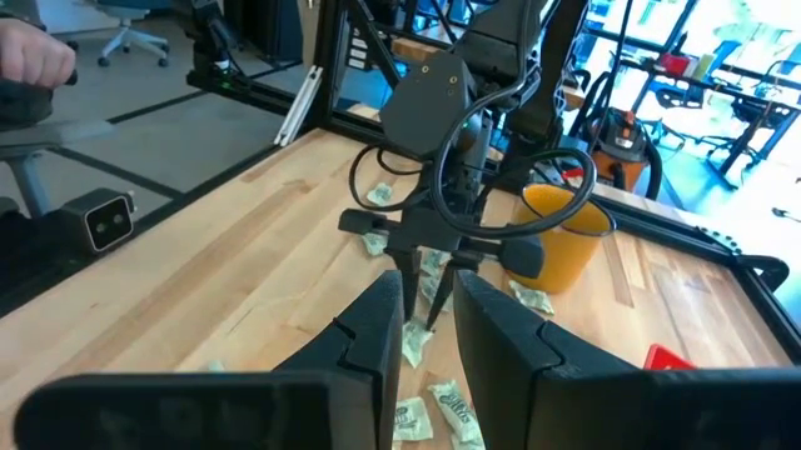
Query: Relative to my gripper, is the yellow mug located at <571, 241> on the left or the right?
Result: right
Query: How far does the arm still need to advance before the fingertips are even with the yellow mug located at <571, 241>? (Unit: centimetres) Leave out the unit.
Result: 31.9
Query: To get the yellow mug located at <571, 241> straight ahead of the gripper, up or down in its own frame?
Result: down
